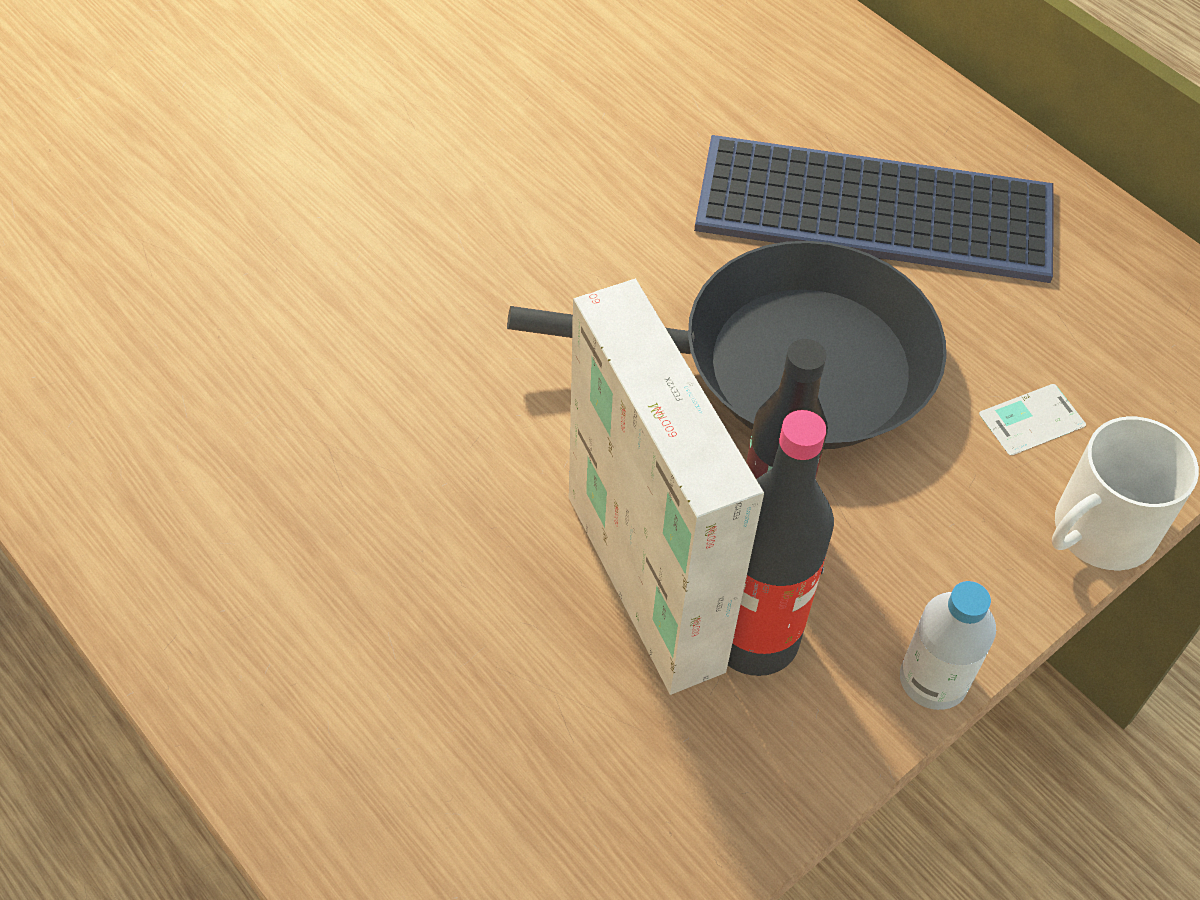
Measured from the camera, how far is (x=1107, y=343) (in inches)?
59.00

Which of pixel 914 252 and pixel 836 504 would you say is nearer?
pixel 836 504

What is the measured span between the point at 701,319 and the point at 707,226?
0.14 m

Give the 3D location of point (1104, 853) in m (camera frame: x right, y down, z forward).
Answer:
(0.683, 0.547, 2.095)

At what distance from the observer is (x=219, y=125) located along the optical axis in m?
1.63

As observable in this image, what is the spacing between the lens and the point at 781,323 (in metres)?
1.50

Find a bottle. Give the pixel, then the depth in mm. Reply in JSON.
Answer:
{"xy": [784, 552], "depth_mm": 1127}

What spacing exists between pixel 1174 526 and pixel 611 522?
0.52 metres

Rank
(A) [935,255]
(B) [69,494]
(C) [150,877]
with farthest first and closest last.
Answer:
(C) [150,877] > (A) [935,255] > (B) [69,494]

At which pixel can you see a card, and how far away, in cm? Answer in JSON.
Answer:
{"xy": [1032, 419], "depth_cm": 144.3}

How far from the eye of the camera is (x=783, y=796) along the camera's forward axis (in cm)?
122.5

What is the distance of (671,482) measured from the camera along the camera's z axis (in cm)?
107.5

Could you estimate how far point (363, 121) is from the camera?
5.390ft

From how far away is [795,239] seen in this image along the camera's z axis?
5.083ft

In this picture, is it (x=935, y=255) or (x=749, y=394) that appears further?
(x=935, y=255)

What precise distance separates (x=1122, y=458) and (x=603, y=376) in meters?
0.51

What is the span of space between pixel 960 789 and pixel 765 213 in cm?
97.5

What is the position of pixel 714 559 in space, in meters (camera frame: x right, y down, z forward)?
(0.082, 0.078, 1.108)

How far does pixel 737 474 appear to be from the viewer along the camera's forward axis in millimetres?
1067
